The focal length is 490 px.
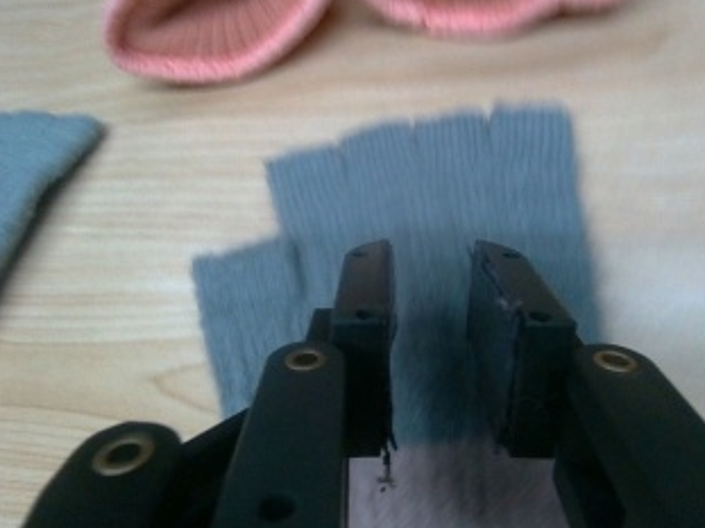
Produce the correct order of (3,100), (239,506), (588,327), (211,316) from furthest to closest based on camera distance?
(3,100)
(211,316)
(588,327)
(239,506)

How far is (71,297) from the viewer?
0.554ft

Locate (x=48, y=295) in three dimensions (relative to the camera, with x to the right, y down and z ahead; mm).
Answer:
(-102, 11, 172)

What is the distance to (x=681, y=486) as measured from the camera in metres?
0.05

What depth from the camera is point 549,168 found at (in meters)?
0.14

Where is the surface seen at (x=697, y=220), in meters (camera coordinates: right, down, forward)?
(0.092, -0.012, 0.125)

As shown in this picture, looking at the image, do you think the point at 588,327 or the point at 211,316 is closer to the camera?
the point at 588,327

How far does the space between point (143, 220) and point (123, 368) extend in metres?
0.05

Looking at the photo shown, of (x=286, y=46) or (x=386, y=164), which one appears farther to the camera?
(x=286, y=46)

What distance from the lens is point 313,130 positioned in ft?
0.58

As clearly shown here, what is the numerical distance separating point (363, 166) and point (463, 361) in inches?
3.25

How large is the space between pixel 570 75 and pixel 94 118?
0.18m

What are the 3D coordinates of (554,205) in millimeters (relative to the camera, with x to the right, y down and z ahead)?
(58, -17, 137)

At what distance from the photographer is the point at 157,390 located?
0.471 ft

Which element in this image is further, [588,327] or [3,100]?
[3,100]

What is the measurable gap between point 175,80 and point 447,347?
0.16 m

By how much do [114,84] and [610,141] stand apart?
0.666 ft

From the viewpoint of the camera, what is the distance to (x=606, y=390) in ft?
0.20

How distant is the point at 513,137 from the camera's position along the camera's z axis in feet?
0.49

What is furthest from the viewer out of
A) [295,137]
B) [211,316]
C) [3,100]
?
[3,100]

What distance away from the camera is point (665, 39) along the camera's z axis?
155 millimetres

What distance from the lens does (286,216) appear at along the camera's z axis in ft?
0.52

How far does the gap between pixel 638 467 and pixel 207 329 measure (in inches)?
4.72
